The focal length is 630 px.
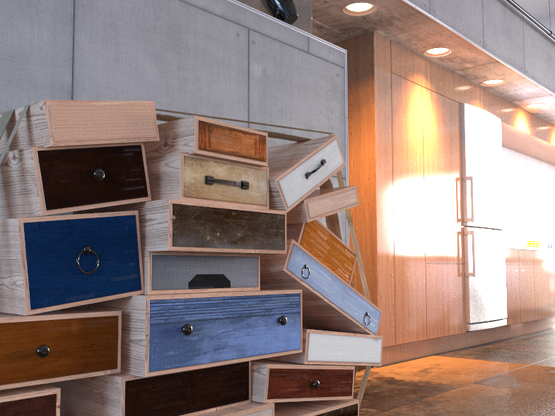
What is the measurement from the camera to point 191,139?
1.91m

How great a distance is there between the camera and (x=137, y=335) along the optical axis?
1781 mm

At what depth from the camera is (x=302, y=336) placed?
7.61 ft

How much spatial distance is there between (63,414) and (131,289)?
487 mm

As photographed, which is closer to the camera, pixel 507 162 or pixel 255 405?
pixel 255 405

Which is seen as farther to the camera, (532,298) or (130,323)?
(532,298)

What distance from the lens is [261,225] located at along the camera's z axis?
6.87ft

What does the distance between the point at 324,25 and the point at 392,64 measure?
712 mm

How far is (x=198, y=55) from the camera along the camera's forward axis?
2.99m

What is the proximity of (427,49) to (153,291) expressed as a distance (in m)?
4.42

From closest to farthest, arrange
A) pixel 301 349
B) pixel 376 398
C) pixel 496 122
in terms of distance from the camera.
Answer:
pixel 301 349 → pixel 376 398 → pixel 496 122

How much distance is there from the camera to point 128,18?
106 inches

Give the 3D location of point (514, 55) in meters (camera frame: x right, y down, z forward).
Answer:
(2.31, -1.49, 6.16)

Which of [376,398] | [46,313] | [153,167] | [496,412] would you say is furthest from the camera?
[376,398]

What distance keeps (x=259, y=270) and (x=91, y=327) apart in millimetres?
675

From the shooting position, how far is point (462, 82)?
6.38 metres

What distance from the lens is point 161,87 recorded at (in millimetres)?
2812

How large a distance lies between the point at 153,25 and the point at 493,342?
5.28m

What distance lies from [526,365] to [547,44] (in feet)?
12.3

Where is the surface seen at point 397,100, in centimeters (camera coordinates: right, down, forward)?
(102, -92, 537)

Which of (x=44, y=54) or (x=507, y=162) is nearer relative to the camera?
(x=44, y=54)

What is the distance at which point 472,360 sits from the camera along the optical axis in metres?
5.30

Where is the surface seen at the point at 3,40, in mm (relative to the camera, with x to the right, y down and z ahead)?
(-992, -607, 2277)
